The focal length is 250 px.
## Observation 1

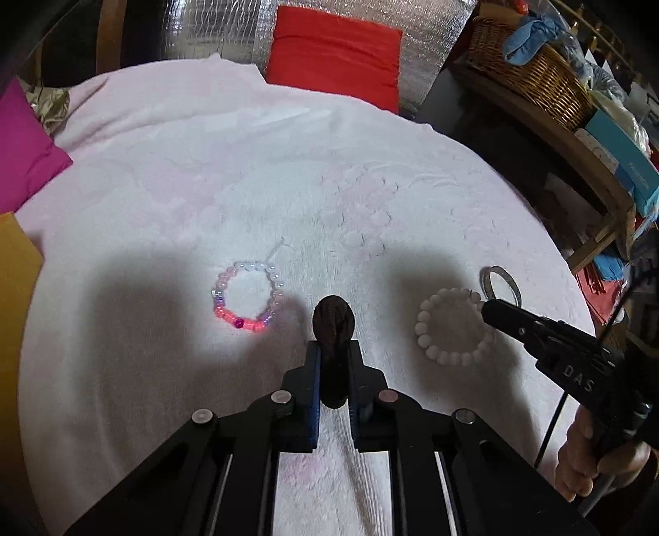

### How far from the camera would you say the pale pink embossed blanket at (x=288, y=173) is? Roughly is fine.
Maybe 236 mm.

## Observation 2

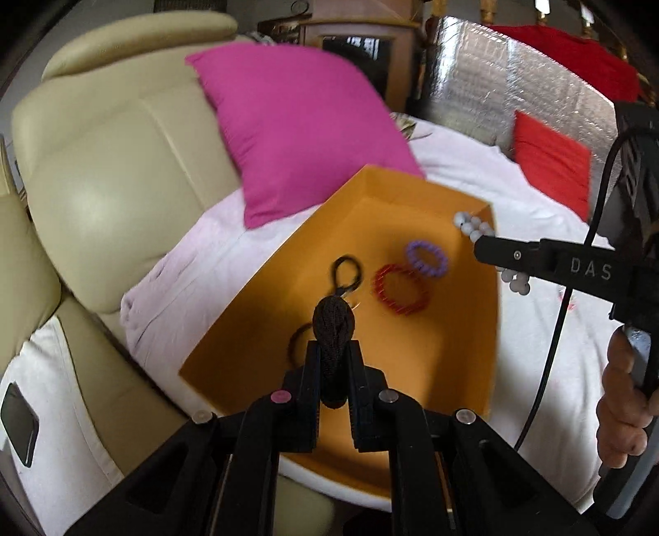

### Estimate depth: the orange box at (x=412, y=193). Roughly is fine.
346 mm, roughly.

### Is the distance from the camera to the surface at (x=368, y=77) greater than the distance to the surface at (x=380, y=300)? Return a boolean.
true

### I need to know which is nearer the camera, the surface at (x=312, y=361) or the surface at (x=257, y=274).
It's the surface at (x=312, y=361).

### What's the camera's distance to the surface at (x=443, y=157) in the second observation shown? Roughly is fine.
I'd say 535 mm.

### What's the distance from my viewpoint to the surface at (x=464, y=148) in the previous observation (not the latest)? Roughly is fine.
The depth is 542 mm.

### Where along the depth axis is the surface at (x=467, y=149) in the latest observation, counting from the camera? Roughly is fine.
The surface at (x=467, y=149) in the latest observation sits about 536 mm away.

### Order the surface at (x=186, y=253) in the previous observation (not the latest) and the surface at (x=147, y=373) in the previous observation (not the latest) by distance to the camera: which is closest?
the surface at (x=147, y=373) in the previous observation (not the latest)

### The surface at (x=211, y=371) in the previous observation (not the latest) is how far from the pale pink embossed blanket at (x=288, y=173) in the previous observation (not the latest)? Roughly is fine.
I get 196 mm.

